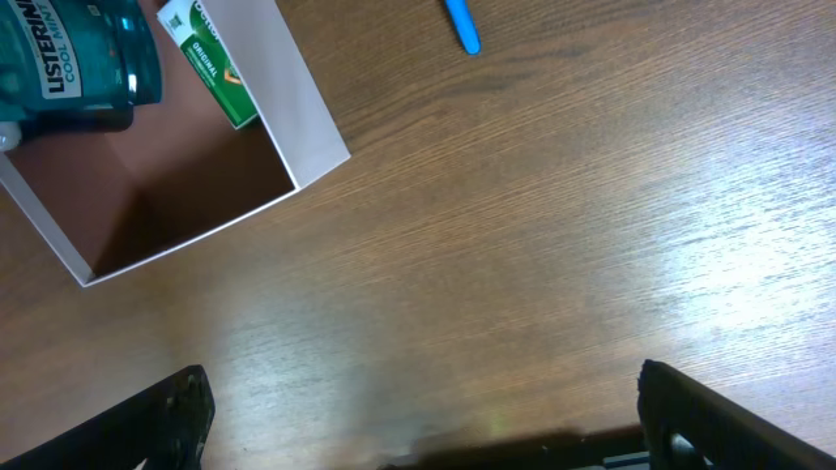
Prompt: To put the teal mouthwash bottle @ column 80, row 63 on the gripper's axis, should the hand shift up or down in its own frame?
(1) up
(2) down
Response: (1) up

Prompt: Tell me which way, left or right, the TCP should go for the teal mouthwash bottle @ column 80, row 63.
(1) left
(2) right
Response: (1) left

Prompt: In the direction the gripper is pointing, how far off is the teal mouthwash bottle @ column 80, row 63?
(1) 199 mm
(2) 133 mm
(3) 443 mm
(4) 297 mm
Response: (1) 199 mm

